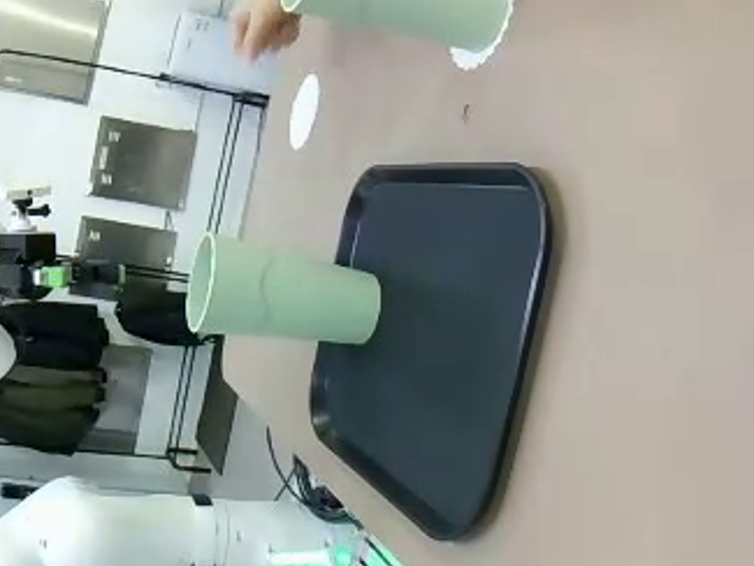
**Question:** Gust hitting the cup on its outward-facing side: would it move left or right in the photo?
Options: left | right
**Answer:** right

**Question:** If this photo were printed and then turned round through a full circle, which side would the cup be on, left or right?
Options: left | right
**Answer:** left

